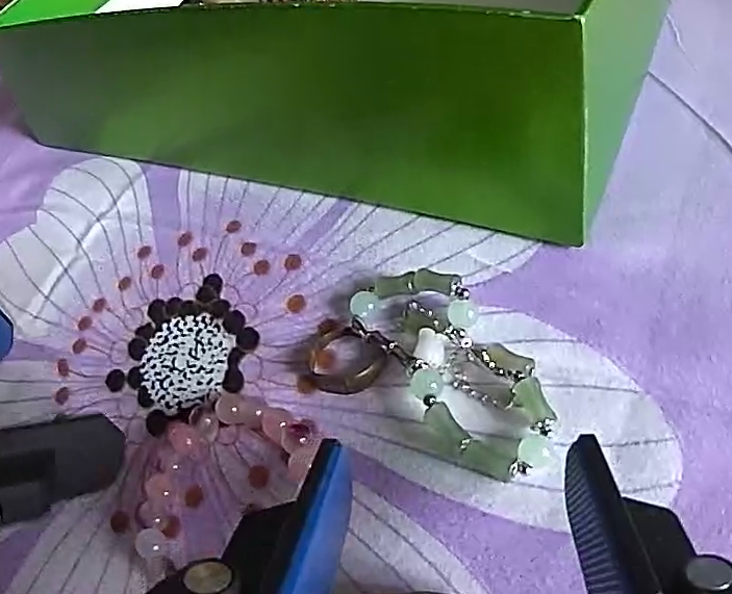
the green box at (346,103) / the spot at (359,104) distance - 0.2 in
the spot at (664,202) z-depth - 7.0 in
